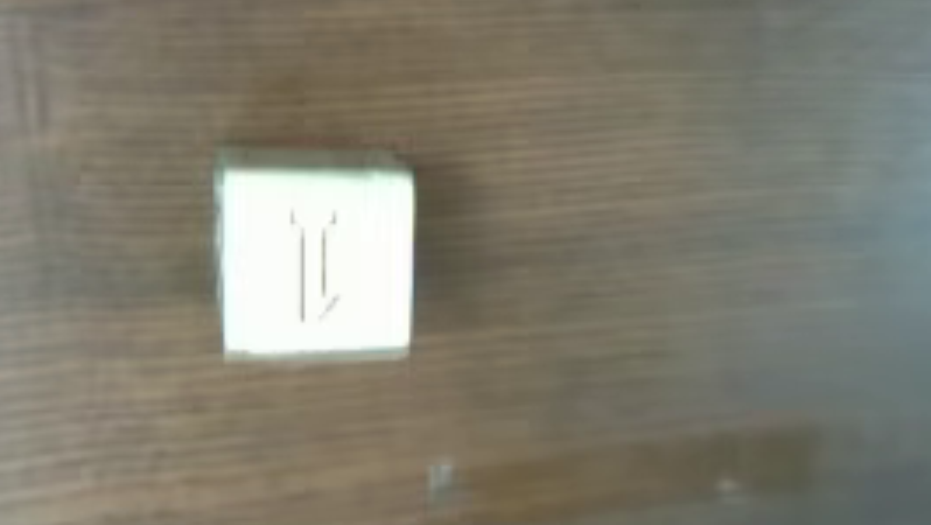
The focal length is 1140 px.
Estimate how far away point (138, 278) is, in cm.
20.4
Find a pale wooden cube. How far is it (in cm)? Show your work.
Position in the image: (313, 208)
Opposite edges: (315, 152), (315, 355)
Apparent size = 355 - 152 = 203 px
True size ≈ 3.3 cm
Depth = focal length * true size / apparent size = 1140 * 3.3 / 203 = 18.5 cm
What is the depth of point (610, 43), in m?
0.215
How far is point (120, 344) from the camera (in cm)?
20.6
